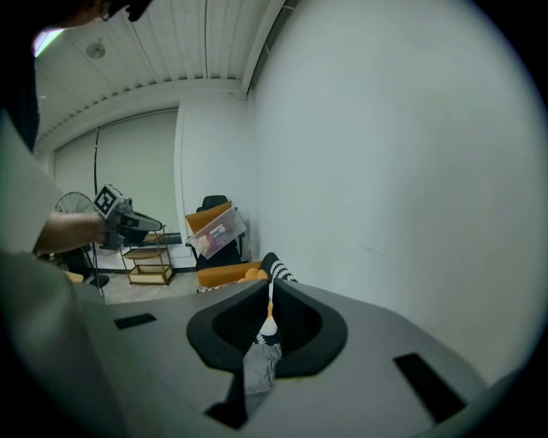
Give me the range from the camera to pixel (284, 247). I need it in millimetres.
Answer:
939 millimetres
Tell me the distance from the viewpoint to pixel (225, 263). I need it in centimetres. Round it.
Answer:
138 centimetres
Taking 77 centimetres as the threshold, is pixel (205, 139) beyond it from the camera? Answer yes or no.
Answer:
Yes
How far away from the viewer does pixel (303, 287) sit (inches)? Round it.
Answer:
3 inches
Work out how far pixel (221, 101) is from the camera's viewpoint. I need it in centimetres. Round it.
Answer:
152 centimetres
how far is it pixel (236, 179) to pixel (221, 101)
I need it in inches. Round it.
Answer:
51 inches
